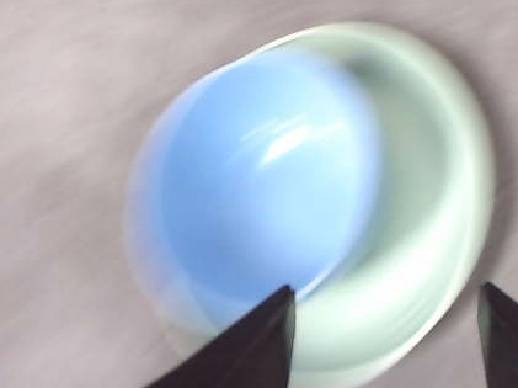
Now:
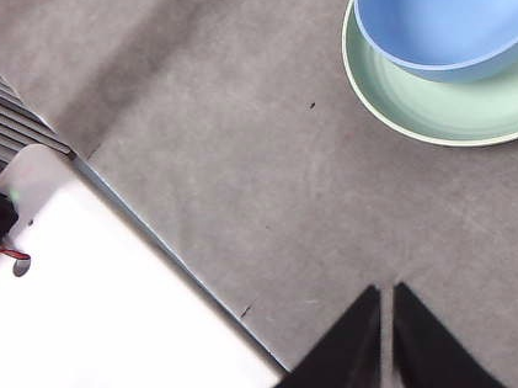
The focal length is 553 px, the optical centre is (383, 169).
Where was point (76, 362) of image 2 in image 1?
out of view
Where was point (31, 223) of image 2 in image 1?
out of view
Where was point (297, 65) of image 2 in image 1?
[128, 298]
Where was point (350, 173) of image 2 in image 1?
out of view
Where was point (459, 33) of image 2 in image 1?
[293, 222]
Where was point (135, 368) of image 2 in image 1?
out of view
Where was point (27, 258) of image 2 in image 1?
out of view
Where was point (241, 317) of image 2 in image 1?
out of view
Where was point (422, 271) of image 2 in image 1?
out of view
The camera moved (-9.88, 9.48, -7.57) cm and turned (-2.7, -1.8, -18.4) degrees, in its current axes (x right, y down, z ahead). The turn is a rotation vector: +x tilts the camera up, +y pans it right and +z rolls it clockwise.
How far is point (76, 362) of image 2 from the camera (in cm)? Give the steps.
Match in image 1: out of view, so can't triangulate
Estimated depth ≈ 41.0 cm
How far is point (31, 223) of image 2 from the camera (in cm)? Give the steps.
Match in image 1: out of view, so can't triangulate
Estimated depth ≈ 48.1 cm
